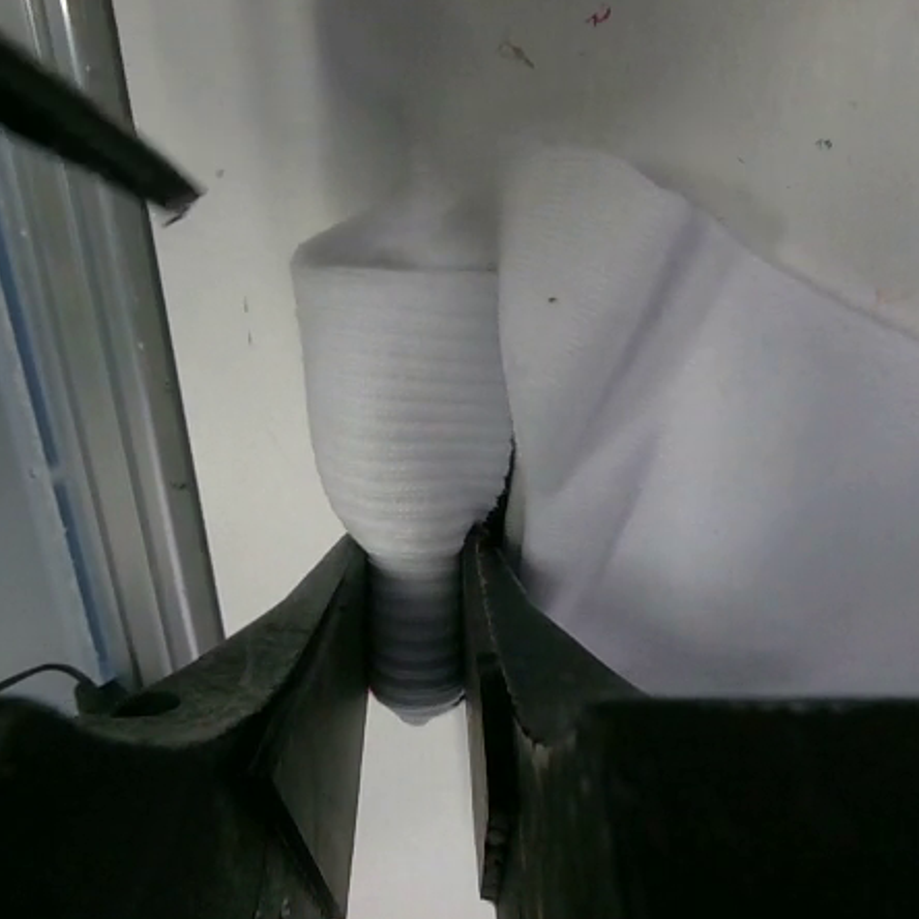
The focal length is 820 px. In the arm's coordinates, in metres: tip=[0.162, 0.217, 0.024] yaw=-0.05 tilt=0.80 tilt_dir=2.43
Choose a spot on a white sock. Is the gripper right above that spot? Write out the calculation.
White sock: pixel (762, 472)
Where the gripper would land: (472, 516)
Error right in the image ≈ 0.054 m
Error up in the image ≈ 0.026 m
Image right, in the arm's axes = (cos(yaw), sin(yaw)) = (cos(-0.05), sin(-0.05)) = (0.999, -0.050)
Image up, in the arm's axes = (-sin(yaw), cos(yaw)) = (0.050, 0.999)
Move = error right * image right + error up * image up = 0.054 * (0.999, -0.050) + 0.026 * (0.050, 0.999) = (0.055, 0.023) m
Goal = tip + move = (0.162, 0.217) + (0.055, 0.023) = (0.217, 0.240) m
Length of the move = sqrt(0.055^2 + 0.023^2) = 0.060 m
Lined up (within 0.02 m)? 0.060 >= 0.02, so no
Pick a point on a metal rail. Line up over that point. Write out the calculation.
Metal rail: pixel (79, 309)
Where the gripper would land: (472, 516)
Error right in the image ≈ -0.139 m
Error up in the image ≈ 0.021 m
Image right, in the arm's axes = (cos(yaw), sin(yaw)) = (cos(-0.05), sin(-0.05)) = (0.999, -0.050)
Image up, in the arm's axes = (-sin(yaw), cos(yaw)) = (0.050, 0.999)
Move = error right * image right + error up * image up = -0.139 * (0.999, -0.050) + 0.021 * (0.050, 0.999) = (-0.138, 0.028) m
Goal = tip + move = (0.162, 0.217) + (-0.138, 0.028) = (0.024, 0.245) m
Length of the move = sqrt((-0.138)^2 + 0.028^2) = 0.141 m
Lined up to begin with (within 0.02 m)? 0.141 >= 0.02, so no
